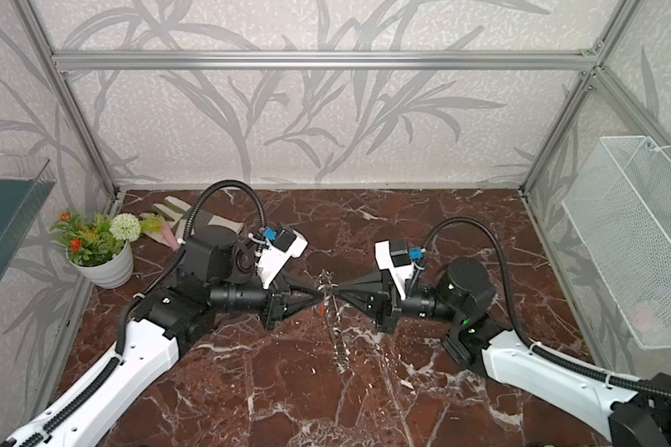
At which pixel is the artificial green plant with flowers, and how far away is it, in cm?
(93, 239), 88.4 cm
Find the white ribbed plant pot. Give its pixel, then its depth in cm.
(115, 273), 97.8 cm
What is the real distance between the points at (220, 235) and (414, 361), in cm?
54.6
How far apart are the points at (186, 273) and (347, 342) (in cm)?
47.9
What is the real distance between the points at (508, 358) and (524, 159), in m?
0.82
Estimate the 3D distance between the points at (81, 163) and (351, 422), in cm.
90.7
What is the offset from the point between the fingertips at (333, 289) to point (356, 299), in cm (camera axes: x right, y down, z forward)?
3.8, 1.7, 0.4
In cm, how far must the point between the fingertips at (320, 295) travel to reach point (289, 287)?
6.9
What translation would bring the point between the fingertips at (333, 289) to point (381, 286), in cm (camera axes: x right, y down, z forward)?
7.0, -0.9, -3.3
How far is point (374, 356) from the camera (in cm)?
92.3
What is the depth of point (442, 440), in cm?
82.1
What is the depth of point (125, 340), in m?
0.51
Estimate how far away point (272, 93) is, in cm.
106.0
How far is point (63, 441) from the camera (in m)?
0.42
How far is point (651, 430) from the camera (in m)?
0.43
